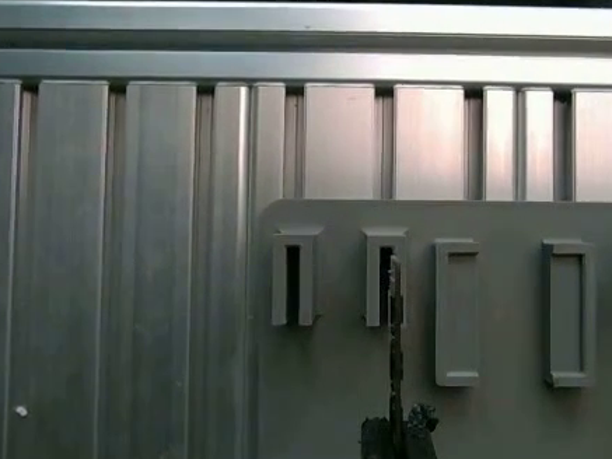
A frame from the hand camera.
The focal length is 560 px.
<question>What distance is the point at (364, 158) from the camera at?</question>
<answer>The distance from the camera to the point at (364, 158) is 240 mm.</answer>
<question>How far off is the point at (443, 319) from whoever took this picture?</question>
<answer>Relative to the camera, the point at (443, 319) sits at a depth of 221 mm.</answer>
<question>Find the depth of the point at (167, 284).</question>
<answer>Measured from the camera, the point at (167, 284) is 248 mm away.</answer>
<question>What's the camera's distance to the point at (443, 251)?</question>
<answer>Relative to the camera, the point at (443, 251) sits at a depth of 222 mm.</answer>
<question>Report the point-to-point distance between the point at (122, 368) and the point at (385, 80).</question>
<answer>Taking depth into account, the point at (122, 368) and the point at (385, 80) are 170 mm apart.</answer>
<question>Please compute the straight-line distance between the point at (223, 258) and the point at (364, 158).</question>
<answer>From the point at (223, 258) to the point at (364, 158) it is 75 mm.</answer>
